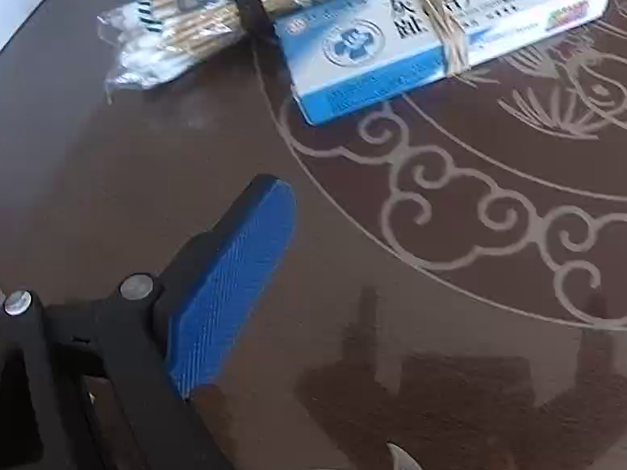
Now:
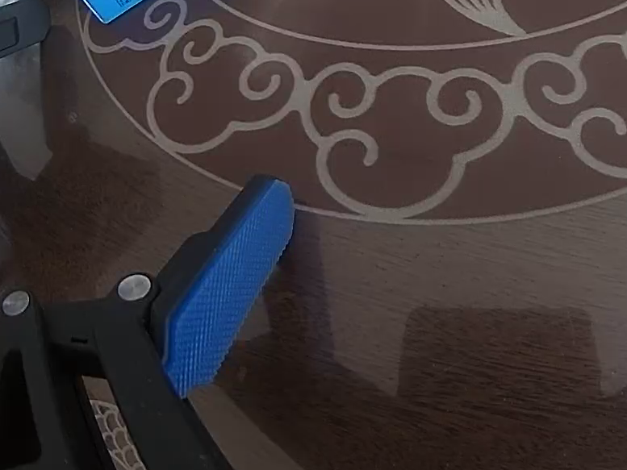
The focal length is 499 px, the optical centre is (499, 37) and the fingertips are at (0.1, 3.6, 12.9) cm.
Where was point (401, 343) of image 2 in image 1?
[616, 410]
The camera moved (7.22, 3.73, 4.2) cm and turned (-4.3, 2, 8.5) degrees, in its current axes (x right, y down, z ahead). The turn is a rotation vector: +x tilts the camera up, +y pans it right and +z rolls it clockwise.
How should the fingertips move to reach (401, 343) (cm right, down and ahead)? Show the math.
Same point in image 1: (616, 410)
Lens distortion: too large to triangulate
Depth by eye ≈ 9.4 cm
Right of the camera ≈ -2.2 cm
Down from the camera ≈ 6.8 cm
From the fingertips = (right, down, depth) − fingertips = (-2.2, 6.8, 9.4) − (0.1, 3.6, 12.9) = (-2.3, 3.2, -3.5) cm
Between the fingers? no
